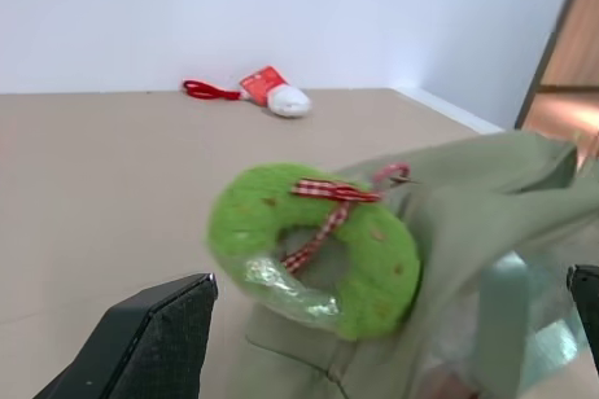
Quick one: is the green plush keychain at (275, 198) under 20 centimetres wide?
yes
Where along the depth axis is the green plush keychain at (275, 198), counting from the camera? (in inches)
7.4 inches
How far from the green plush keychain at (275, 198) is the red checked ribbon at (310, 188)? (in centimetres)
1.3 centimetres
